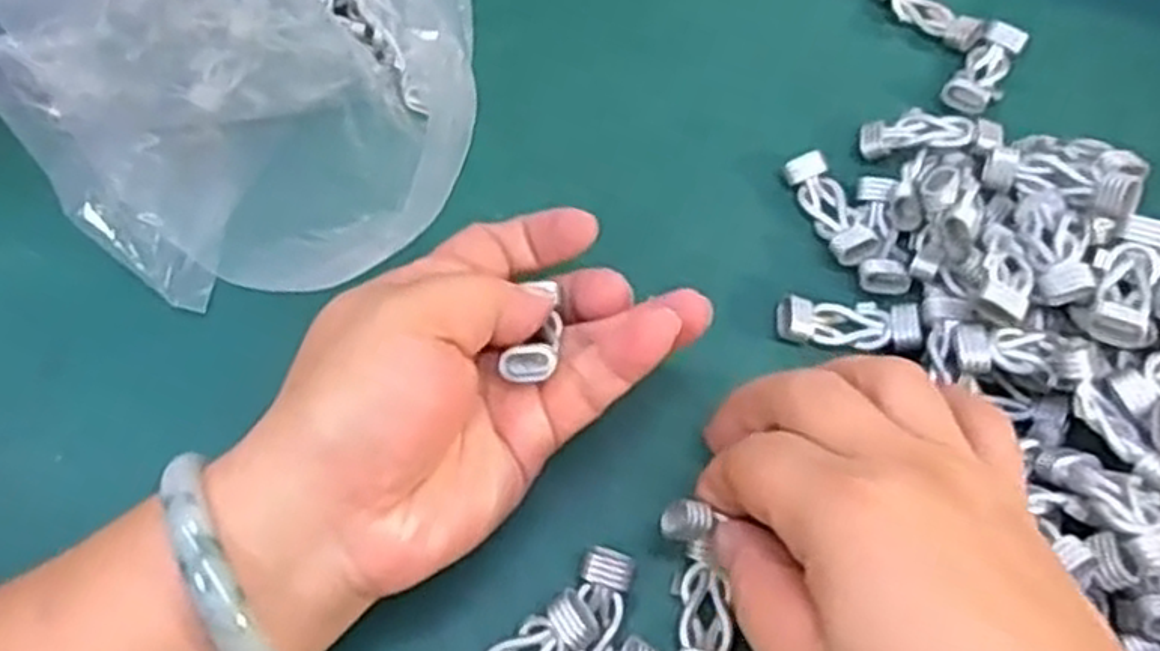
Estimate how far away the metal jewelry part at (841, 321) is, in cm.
32.4
